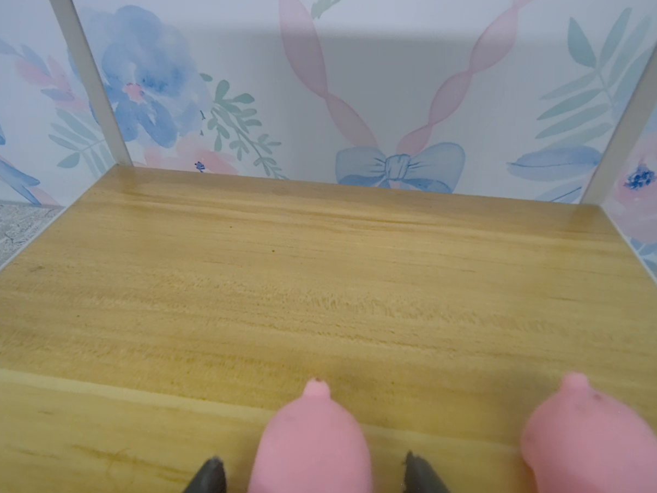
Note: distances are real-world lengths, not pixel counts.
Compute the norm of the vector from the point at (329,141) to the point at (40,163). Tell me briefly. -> Around 15.4 in, point to point.
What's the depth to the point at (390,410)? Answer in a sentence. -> I'd say 4.6 in.
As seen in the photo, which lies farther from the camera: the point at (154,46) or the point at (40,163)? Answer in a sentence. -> The farther one is the point at (40,163).
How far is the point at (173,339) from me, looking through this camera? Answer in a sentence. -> I'd estimate 5.3 in.
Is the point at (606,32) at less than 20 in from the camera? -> Yep.
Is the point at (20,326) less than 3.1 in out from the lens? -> Nope.
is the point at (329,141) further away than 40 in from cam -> Nope.
